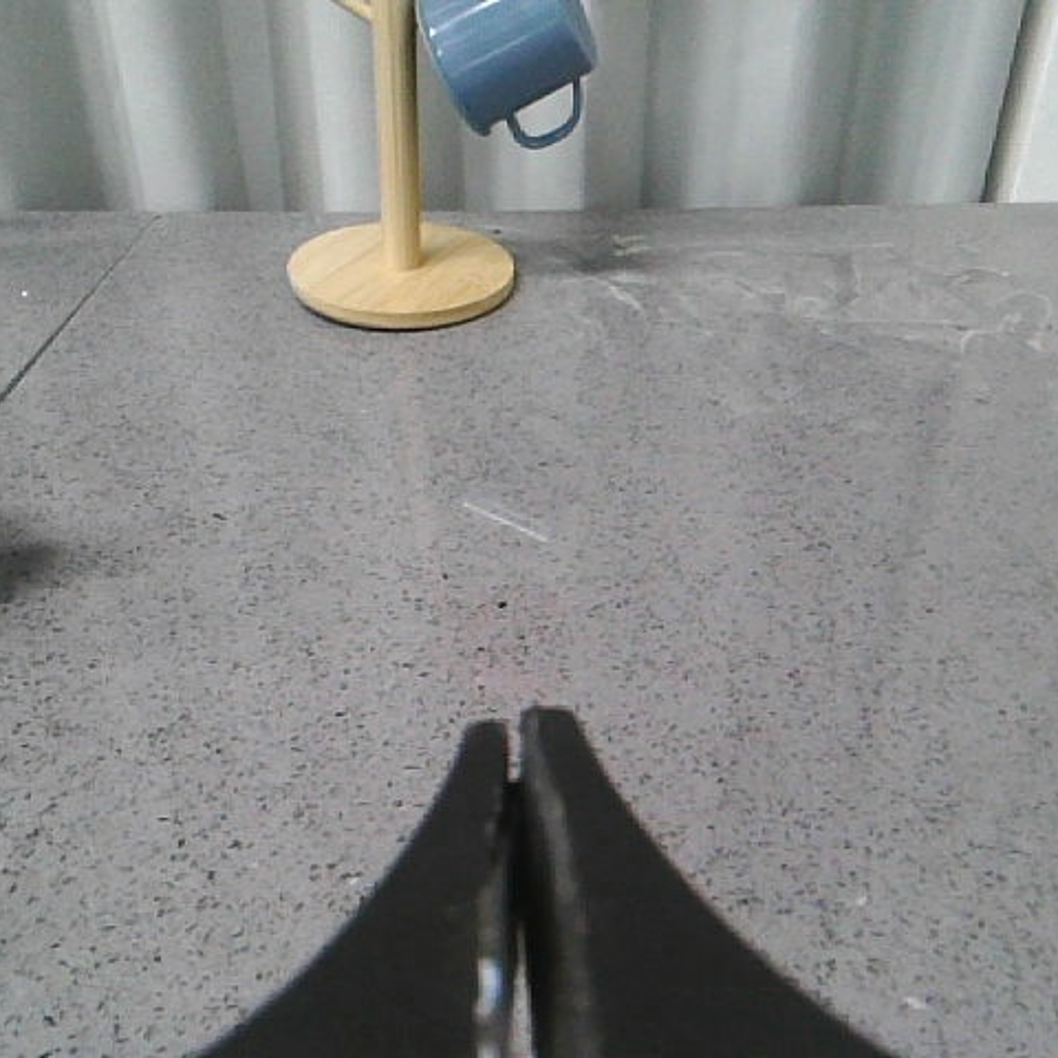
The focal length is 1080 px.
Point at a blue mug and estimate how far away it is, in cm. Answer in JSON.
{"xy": [503, 54], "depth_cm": 51.8}
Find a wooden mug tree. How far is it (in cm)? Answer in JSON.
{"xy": [400, 274], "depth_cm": 59.8}
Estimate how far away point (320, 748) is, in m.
0.324
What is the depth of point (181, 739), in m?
0.326
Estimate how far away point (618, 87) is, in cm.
72.5
